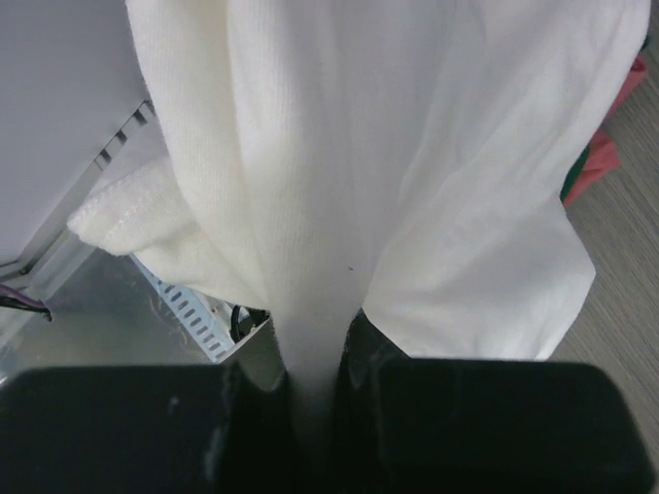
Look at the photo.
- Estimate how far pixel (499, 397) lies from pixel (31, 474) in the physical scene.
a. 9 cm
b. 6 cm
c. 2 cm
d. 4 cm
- d. 4 cm
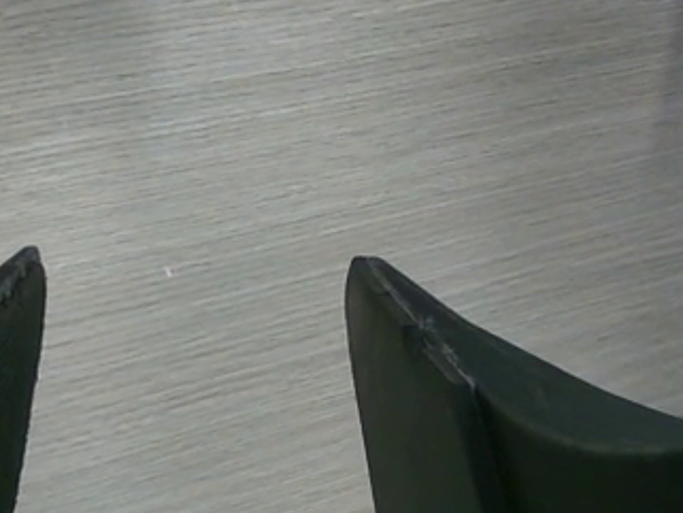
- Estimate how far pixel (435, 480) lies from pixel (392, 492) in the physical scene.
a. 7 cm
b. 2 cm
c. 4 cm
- b. 2 cm
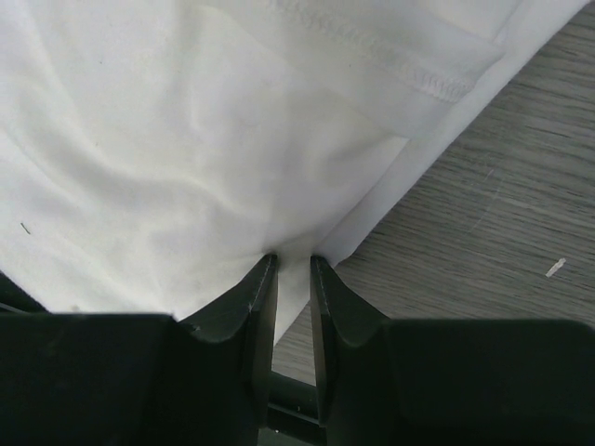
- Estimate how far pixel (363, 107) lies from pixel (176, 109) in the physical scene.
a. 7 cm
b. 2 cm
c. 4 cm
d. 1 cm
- a. 7 cm
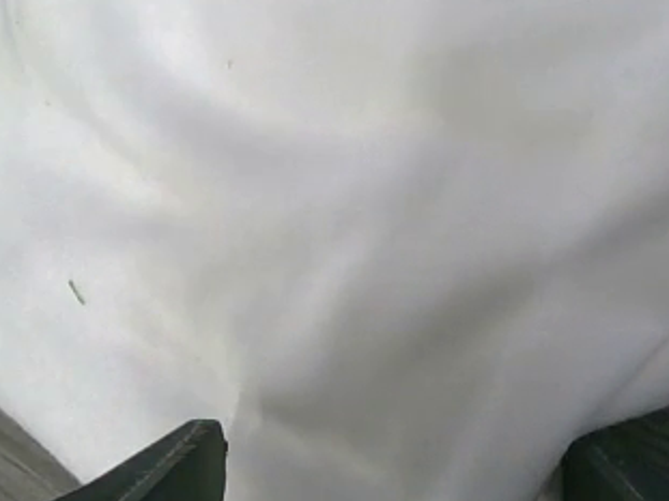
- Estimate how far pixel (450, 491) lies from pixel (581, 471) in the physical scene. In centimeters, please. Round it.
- 2 cm
